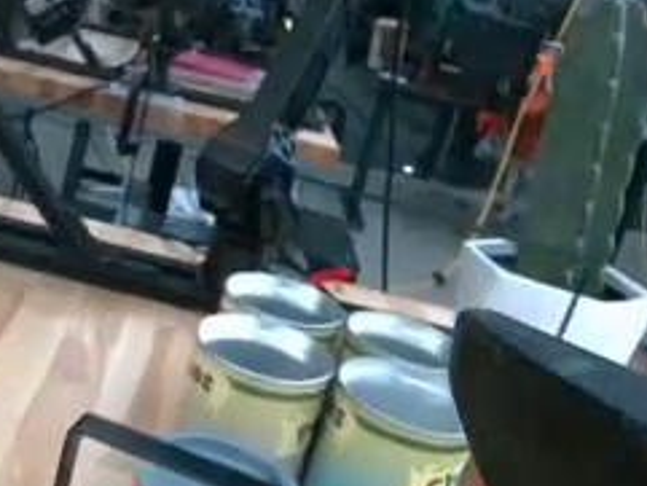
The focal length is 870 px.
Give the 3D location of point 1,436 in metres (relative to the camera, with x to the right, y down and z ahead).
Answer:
(-0.196, 0.119, 0.512)

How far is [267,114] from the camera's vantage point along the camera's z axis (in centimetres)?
75.7

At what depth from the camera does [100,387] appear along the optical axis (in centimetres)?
60.5

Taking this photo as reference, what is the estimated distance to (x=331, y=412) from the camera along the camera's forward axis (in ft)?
1.350

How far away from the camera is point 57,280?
761 millimetres

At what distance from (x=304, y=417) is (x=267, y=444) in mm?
21

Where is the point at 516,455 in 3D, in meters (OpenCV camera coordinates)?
(0.020, 0.023, 0.101)

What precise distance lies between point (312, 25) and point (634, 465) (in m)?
0.706

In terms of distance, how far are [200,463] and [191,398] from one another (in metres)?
0.112

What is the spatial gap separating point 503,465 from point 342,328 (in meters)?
0.382

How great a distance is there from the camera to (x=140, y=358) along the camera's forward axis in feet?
2.199

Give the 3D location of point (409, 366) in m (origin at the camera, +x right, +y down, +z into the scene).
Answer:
(0.039, 0.060, 0.451)

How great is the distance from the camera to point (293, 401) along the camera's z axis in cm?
39.6

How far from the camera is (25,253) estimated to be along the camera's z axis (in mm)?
766

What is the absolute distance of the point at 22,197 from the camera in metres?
0.916

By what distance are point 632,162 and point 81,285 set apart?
0.448 metres

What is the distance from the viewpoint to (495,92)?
4397mm

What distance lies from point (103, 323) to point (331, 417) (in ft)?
1.143
